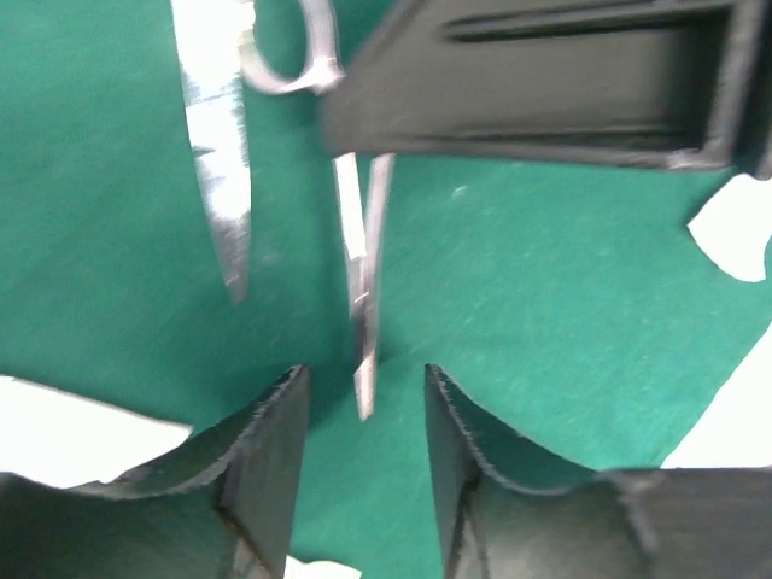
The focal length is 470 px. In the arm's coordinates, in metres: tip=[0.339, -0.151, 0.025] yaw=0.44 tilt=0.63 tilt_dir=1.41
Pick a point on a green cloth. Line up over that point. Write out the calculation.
Green cloth: at (556, 284)
Where the gripper would land: (356, 357)
Offset right in the picture: about 0.083 m
Offset up in the picture: about 0.015 m
Picture right, in the arm's axes = (cos(yaw), sin(yaw)) = (cos(0.44), sin(0.44)) = (0.905, 0.426)
Picture up, in the arm's axes = (-sin(yaw), cos(yaw)) = (-0.426, 0.905)
Move = offset right * picture right + offset up * picture up = 0.083 * (0.905, 0.426) + 0.015 * (-0.426, 0.905) = (0.069, 0.049) m
New position = tip + move = (0.339, -0.151) + (0.069, 0.049) = (0.408, -0.102) m
Distance to move = sqrt(0.069^2 + 0.049^2) = 0.085 m
Lined up before moving (within 0.02 m)? 0.085 >= 0.02, so no
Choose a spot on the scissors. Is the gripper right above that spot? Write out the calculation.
Scissors: at (322, 72)
Where the gripper would land: (356, 357)
Offset right in the picture: about -0.008 m
Offset up in the picture: about 0.086 m
Picture right, in the arm's axes = (cos(yaw), sin(yaw)) = (cos(0.44), sin(0.44)) = (0.905, 0.426)
Picture up, in the arm's axes = (-sin(yaw), cos(yaw)) = (-0.426, 0.905)
Move = offset right * picture right + offset up * picture up = -0.008 * (0.905, 0.426) + 0.086 * (-0.426, 0.905) = (-0.044, 0.074) m
New position = tip + move = (0.339, -0.151) + (-0.044, 0.074) = (0.295, -0.077) m
Distance to move = sqrt((-0.044)^2 + 0.074^2) = 0.086 m
Lined up (within 0.02 m)? 0.086 >= 0.02, so no
